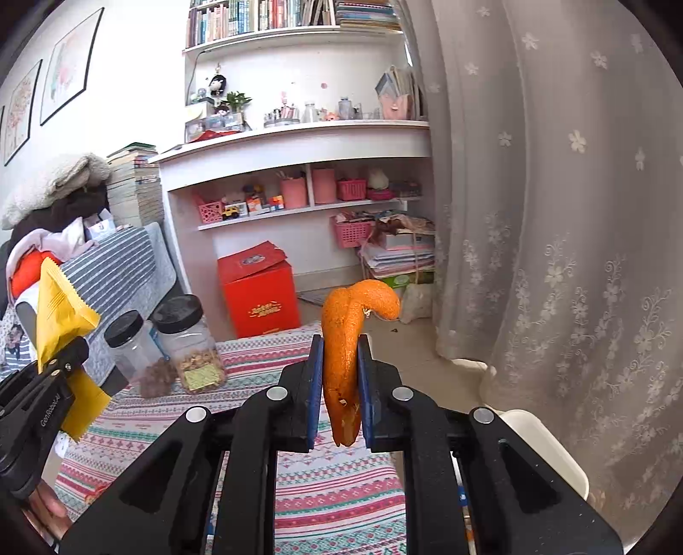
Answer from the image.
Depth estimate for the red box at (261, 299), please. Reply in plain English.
Looks like 90.5 centimeters.
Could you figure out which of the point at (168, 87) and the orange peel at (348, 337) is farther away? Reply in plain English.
The point at (168, 87) is deeper.
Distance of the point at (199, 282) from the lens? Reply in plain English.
Approximately 90.9 centimeters.
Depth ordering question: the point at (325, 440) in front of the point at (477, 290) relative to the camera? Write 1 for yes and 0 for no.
1
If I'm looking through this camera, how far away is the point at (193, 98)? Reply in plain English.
I'd estimate 79.4 centimeters.
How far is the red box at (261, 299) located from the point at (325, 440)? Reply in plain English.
Looks like 65.5 centimeters.
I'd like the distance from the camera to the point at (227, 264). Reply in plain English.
99.7 centimeters, roughly.
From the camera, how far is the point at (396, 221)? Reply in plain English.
Estimated at 93.0 centimeters.
